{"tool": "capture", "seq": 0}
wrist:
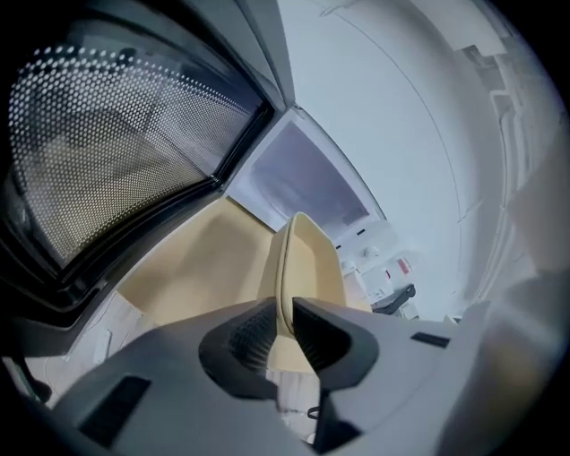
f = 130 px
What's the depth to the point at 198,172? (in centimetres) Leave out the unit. 16.5
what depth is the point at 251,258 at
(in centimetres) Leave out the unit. 27.0
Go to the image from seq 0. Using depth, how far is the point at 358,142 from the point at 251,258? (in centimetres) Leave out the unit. 32.0
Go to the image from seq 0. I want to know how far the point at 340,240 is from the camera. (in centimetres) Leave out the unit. 36.9
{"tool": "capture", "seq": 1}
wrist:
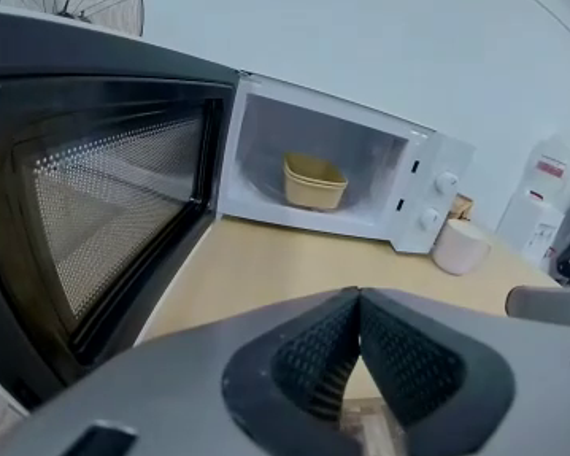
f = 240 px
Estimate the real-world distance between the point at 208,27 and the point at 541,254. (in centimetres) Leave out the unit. 250.9
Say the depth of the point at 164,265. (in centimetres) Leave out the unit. 27.2
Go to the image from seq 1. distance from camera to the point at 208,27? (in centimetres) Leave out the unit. 90.2
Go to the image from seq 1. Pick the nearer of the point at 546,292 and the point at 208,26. point at 546,292
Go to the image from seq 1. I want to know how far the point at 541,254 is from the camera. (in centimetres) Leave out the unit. 112.1
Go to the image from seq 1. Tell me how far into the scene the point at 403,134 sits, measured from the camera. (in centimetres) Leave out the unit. 35.2
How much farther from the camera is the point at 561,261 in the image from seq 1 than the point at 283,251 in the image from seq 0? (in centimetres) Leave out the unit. 116.1
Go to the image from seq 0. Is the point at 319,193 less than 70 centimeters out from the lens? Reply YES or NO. YES.
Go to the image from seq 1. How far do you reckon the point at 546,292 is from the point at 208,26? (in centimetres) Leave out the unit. 136.8
